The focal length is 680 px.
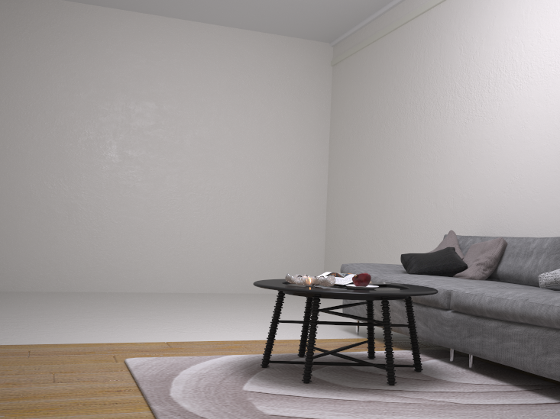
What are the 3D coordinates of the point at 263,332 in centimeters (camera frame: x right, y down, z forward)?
(-12, 88, 490)

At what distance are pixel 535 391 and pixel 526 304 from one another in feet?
1.31

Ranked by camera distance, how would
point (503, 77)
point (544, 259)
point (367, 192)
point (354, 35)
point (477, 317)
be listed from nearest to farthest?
point (477, 317), point (544, 259), point (503, 77), point (367, 192), point (354, 35)

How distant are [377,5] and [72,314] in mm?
4358

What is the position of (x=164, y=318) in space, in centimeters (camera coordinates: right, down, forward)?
(-92, 87, 552)

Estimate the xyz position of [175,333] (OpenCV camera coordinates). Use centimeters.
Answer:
(-71, 85, 470)

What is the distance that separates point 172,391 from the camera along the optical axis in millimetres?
2872

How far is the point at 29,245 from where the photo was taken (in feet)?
24.6

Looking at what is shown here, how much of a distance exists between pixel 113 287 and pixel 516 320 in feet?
18.1

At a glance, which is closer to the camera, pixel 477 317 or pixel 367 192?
pixel 477 317

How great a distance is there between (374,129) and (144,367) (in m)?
4.63

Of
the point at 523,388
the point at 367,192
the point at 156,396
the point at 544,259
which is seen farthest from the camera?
the point at 367,192

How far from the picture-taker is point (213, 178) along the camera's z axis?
8142 millimetres

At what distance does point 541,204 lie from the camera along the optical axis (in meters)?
4.68

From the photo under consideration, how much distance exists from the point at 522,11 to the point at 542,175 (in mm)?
1304

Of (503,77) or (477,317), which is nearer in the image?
(477,317)

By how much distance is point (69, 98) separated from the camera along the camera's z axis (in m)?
7.67

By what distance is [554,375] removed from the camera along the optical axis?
2853 mm

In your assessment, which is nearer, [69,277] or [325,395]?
[325,395]

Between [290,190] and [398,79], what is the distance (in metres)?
2.19

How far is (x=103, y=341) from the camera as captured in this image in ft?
14.1

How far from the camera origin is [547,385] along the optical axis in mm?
3201

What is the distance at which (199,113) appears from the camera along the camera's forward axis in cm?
812
